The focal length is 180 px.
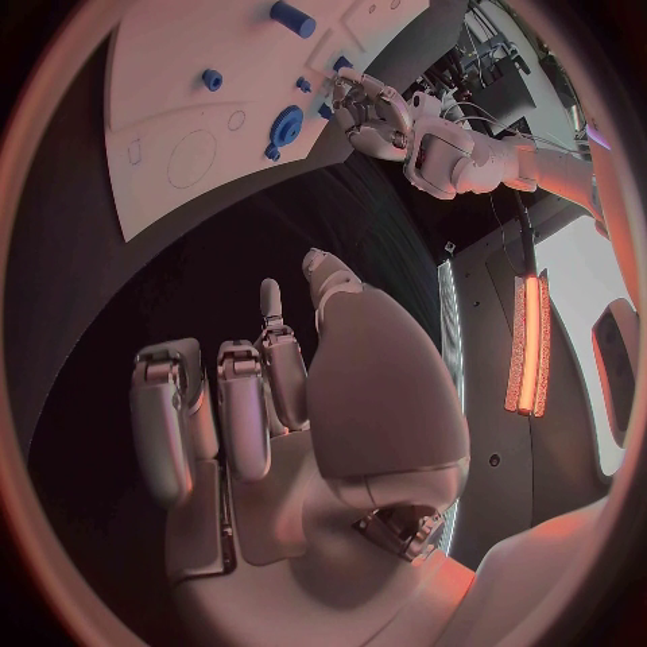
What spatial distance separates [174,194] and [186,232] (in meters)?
0.10

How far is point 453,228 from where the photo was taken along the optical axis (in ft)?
6.86

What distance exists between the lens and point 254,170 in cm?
26.5

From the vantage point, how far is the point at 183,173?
0.484 ft

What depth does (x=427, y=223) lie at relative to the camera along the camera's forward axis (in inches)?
86.79

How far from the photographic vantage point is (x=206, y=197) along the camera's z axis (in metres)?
0.23

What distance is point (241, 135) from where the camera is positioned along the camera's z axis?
176 millimetres

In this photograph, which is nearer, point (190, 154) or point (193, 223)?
point (190, 154)

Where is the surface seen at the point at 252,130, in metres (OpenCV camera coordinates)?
(-0.089, -0.209, 0.183)

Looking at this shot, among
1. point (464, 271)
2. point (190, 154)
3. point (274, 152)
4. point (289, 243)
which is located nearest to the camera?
point (190, 154)

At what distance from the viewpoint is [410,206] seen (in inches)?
85.48

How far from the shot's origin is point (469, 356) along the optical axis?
135.0cm

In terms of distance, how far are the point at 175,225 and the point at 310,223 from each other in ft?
2.06

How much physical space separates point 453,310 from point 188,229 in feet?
7.80

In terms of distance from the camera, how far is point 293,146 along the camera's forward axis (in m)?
0.30

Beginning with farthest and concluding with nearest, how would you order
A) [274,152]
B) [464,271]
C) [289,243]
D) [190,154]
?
[464,271], [289,243], [274,152], [190,154]

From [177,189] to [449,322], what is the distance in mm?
2301

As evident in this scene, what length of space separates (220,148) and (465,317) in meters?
2.25

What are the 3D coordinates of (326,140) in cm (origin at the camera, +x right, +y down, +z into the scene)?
(2.2, -39.7, 39.8)

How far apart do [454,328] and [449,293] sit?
529 mm

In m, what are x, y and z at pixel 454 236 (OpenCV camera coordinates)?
(2.026, -1.042, 2.143)

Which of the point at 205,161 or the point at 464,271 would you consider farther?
the point at 464,271
